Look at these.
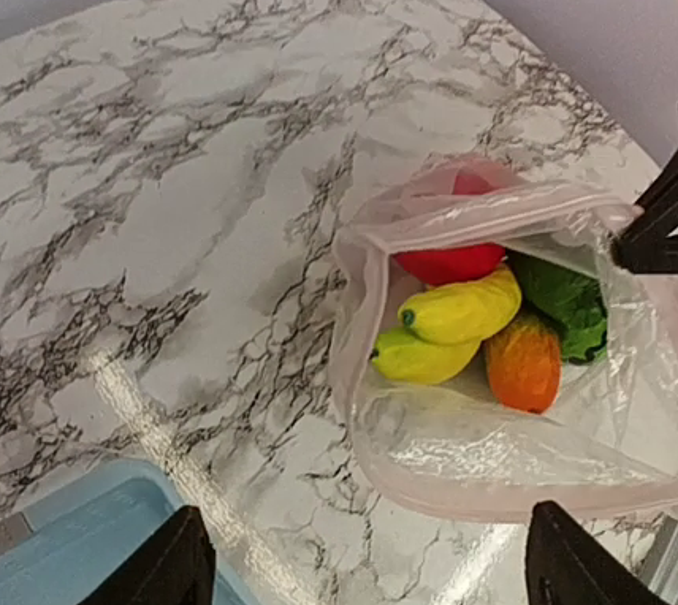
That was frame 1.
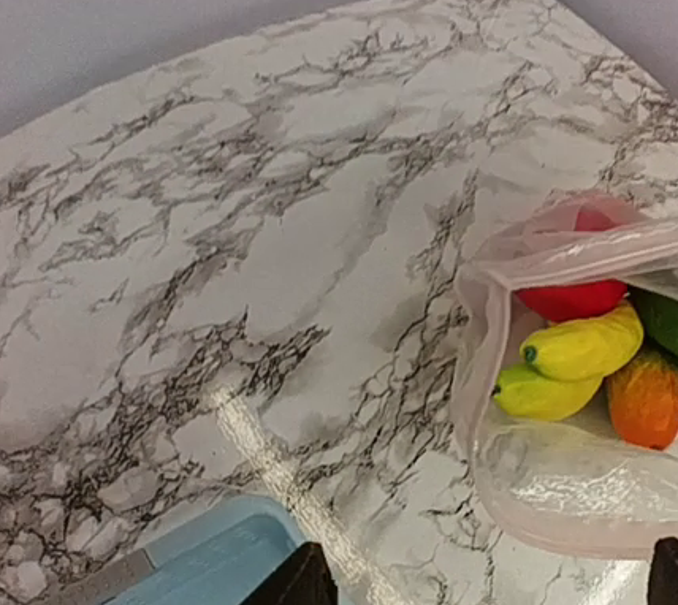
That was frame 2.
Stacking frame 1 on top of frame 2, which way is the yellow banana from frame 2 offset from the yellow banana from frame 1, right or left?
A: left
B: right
B
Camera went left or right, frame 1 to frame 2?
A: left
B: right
A
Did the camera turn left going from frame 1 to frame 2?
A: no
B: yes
B
